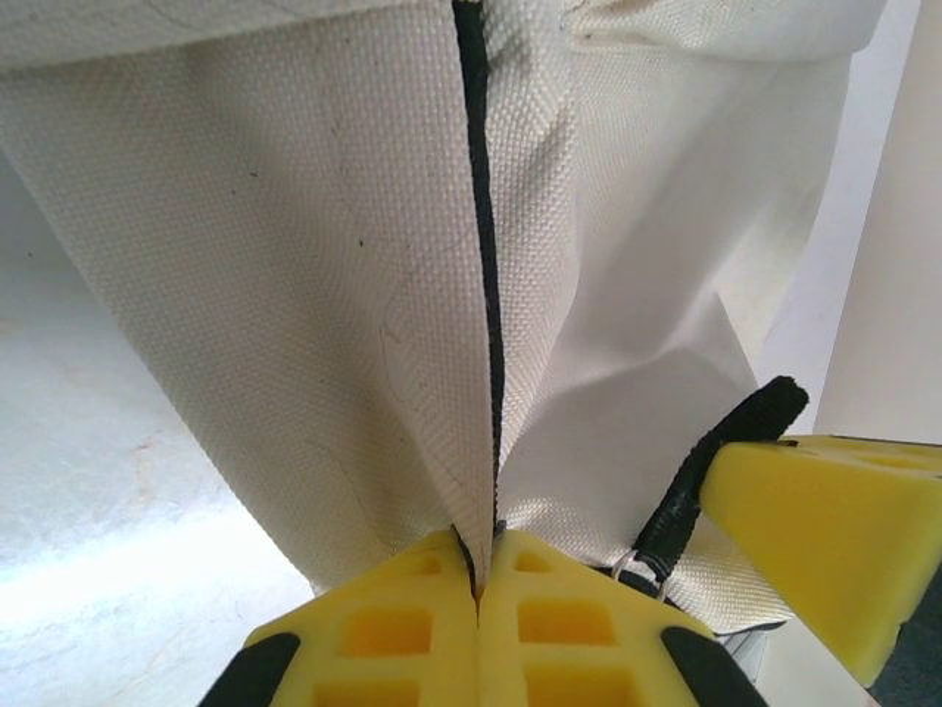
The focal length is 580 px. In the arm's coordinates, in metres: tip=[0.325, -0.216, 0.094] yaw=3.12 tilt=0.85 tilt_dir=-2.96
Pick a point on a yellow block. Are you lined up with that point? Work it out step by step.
Yellow block: pixel (824, 514)
Going straight down, the gripper lands at: (402, 523)
Offset right in the image ≈ 0.045 m
Offset up in the image ≈ 0.005 m
Image right, in the arm's axes = (cos(yaw), sin(yaw)) = (cos(3.12), sin(3.12)) = (-1.000, 0.022)
Image up, in the arm's axes = (-sin(yaw), cos(yaw)) = (-0.022, -1.000)
Move = offset right × image right + offset up × image up = 0.045 × (-1.000, 0.022) + 0.005 × (-0.022, -1.000) = (-0.045, -0.004) m
New position = tip + move = (0.325, -0.216) + (-0.045, -0.004) = (0.280, -0.220) m
Length of the move = √((-0.045)² + (-0.004)²) = 0.045 m
Lined up (within 0.02 m)? 0.045 ≥ 0.02, so no
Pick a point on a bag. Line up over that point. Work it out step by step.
Bag: pixel (280, 296)
Going straight down, the gripper lands at: (402, 523)
Offset right in the image ≈ -0.011 m
Offset up in the image ≈ 0.043 m
Image right, in the arm's axes = (cos(yaw), sin(yaw)) = (cos(3.12), sin(3.12)) = (-1.000, 0.022)
Image up, in the arm's axes = (-sin(yaw), cos(yaw)) = (-0.022, -1.000)
Move = offset right × image right + offset up × image up = -0.011 × (-1.000, 0.022) + 0.043 × (-0.022, -1.000) = (0.010, -0.043) m
New position = tip + move = (0.325, -0.216) + (0.010, -0.043) = (0.335, -0.259) m
Length of the move = √(0.010² + (-0.043)²) = 0.044 m
Lined up to begin with (within 0.02 m)? 0.044 ≥ 0.02, so no
